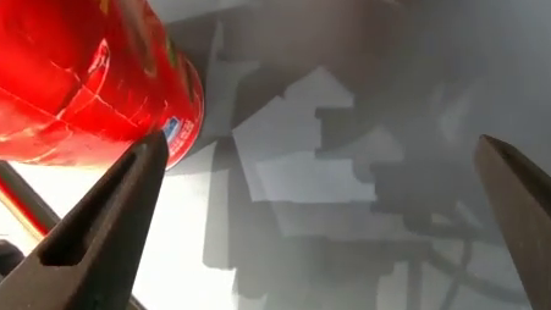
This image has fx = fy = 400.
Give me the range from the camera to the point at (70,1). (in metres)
0.078

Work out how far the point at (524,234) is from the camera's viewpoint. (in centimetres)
9.2

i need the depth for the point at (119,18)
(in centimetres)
9.8

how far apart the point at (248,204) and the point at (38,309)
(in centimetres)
12.3

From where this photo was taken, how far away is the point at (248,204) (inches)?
7.4

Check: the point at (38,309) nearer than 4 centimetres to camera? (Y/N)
N

